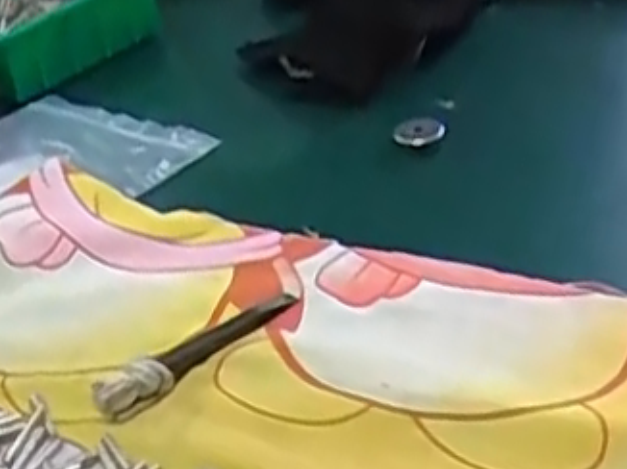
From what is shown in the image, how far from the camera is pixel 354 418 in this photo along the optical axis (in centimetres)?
44.4

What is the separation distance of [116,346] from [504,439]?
0.187 metres

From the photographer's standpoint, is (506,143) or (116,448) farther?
(506,143)

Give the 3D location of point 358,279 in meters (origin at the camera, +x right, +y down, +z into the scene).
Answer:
(0.022, 0.022, 0.529)

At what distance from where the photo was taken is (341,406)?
1.477ft

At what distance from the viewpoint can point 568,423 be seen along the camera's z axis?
16.50 inches

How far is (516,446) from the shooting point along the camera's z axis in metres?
0.418

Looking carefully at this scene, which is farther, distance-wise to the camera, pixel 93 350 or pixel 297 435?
pixel 93 350

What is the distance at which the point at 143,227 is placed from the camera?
1.917 feet

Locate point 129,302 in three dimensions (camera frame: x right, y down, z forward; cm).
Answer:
(-8.9, 3.3, 53.4)

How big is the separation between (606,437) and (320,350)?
134mm

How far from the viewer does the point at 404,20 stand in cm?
70.3

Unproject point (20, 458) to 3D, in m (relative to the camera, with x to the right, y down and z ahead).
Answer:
(-0.118, 0.090, 0.450)

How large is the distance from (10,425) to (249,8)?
49.1 cm

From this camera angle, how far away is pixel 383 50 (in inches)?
28.28

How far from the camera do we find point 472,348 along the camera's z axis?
47.1 cm

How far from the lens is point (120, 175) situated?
65.0cm

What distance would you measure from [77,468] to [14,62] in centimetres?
37.2

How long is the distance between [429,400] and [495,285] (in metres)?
0.089

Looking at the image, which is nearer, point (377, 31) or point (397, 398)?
point (397, 398)

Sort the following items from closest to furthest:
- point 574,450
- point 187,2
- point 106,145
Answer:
point 574,450
point 106,145
point 187,2

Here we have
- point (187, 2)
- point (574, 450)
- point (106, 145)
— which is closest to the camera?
point (574, 450)

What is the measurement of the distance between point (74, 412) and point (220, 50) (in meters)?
0.497
